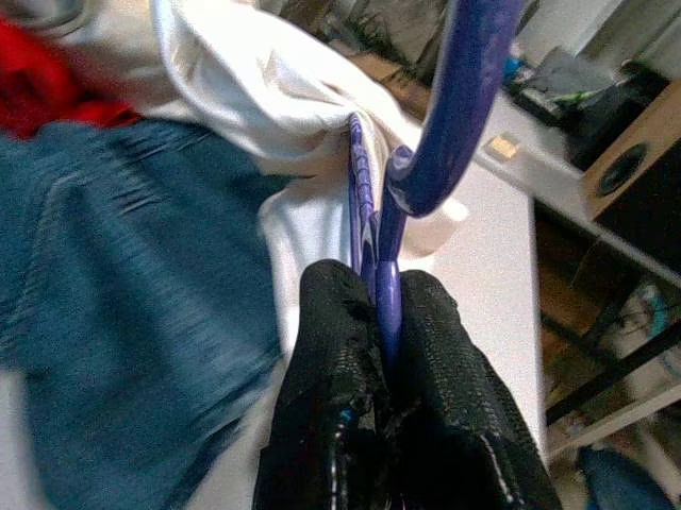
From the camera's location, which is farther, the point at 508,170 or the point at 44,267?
the point at 508,170

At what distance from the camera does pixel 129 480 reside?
0.175m

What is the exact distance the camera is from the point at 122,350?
0.591 feet

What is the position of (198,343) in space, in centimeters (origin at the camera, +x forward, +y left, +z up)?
(18.4, 6.0, -4.0)

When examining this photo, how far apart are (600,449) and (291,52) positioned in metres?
1.125

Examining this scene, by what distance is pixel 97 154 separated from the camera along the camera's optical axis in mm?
224

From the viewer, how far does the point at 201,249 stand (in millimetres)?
251

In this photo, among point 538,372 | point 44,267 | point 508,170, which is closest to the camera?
point 44,267

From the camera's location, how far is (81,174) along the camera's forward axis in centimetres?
20.3

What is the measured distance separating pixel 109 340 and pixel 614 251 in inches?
32.70

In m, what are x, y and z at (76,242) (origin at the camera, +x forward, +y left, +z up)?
(0.184, 0.113, 0.004)

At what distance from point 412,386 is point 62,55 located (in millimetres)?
287

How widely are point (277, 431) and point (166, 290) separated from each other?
5.77 inches

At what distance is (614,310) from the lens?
2.957 ft

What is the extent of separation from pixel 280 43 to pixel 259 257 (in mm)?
124

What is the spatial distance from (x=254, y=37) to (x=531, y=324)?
0.373 m

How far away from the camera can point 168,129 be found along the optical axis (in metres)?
0.294

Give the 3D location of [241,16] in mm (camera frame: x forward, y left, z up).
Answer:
(216, 49, 119)

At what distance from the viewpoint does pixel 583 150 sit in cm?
100.1

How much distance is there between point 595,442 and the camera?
1010 mm

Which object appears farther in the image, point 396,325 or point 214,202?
point 214,202

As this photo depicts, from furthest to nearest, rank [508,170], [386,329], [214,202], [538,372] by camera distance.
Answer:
[508,170] > [538,372] > [214,202] > [386,329]
